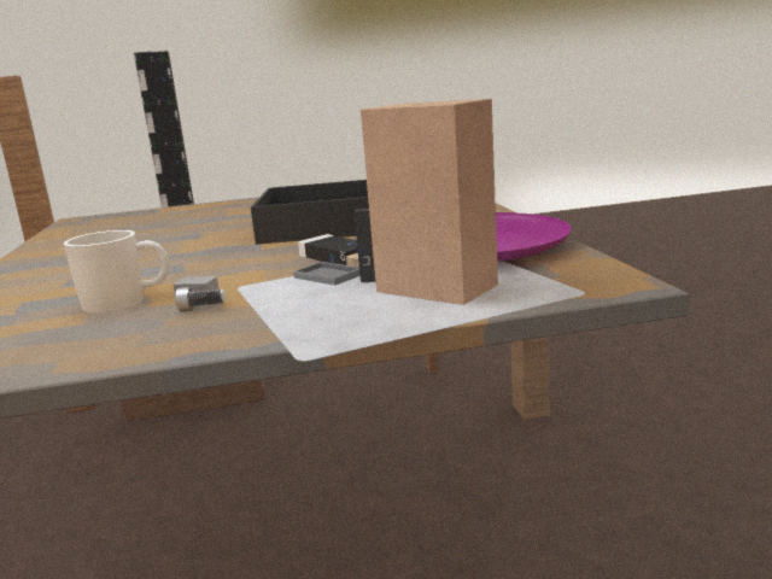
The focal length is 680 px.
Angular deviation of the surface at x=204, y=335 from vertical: 90 deg
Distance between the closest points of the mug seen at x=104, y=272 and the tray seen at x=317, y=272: 172 millimetres
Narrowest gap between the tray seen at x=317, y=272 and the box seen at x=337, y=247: 18 millimetres
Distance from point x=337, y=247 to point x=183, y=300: 267 millimetres
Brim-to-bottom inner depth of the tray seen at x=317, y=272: 8 millimetres
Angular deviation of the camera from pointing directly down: 73 deg
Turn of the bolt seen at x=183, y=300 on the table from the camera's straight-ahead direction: 89 deg
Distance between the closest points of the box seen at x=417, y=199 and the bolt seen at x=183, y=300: 198 millimetres
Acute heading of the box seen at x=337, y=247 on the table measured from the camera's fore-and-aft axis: 39 deg
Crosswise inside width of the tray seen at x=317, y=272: 51 millimetres
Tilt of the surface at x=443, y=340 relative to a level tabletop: 90 deg
